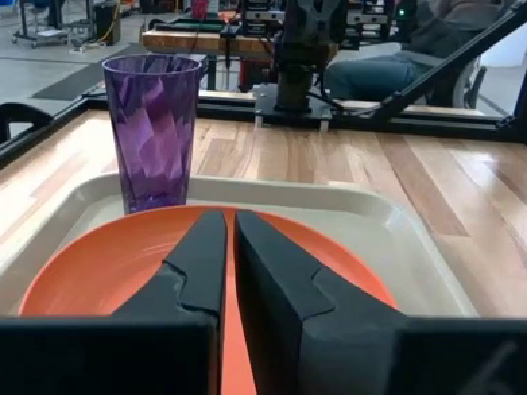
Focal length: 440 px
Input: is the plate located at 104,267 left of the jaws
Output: yes
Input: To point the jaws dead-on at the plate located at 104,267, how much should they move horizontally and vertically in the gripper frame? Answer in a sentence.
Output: Move the gripper 8.3cm left and 13.6cm down.
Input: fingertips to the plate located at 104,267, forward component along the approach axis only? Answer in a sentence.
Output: That'd be 18.5cm.
